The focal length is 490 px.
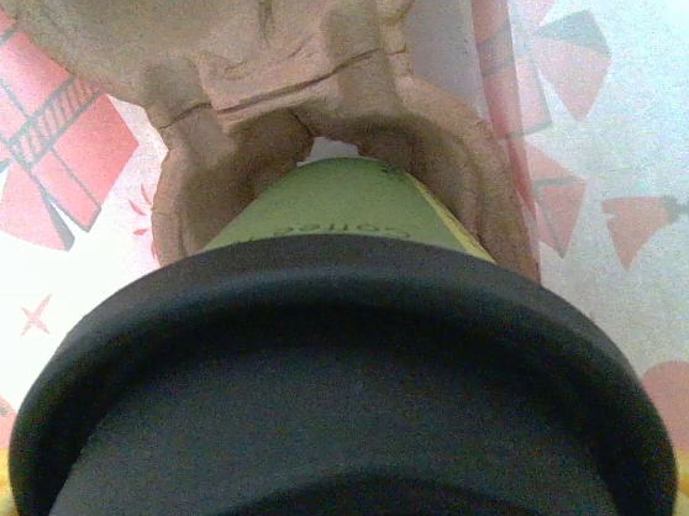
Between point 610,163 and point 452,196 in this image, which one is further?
point 610,163

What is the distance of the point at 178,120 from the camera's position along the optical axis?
0.13m

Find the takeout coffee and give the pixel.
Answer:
(336, 228)

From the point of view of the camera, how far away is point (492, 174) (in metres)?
0.13

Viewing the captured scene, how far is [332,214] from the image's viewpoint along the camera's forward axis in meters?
0.09

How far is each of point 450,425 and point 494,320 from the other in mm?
13

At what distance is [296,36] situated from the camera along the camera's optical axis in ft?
0.42

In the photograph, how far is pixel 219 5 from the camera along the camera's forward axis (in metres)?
0.13

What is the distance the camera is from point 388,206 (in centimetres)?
9.3

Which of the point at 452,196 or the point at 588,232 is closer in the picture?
the point at 452,196

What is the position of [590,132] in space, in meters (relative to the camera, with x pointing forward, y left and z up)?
(0.163, -0.082, 0.042)

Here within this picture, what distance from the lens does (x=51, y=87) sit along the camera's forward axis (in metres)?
0.16

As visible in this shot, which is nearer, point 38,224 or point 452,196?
point 452,196

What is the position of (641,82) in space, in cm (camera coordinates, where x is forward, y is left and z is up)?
(15.6, -9.5, 5.6)

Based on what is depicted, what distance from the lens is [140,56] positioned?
13.4 centimetres

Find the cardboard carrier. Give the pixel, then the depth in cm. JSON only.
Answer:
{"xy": [311, 82], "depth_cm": 12.5}

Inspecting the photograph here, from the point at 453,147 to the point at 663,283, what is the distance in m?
0.12

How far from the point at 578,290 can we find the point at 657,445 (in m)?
0.14

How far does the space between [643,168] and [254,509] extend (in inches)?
6.95
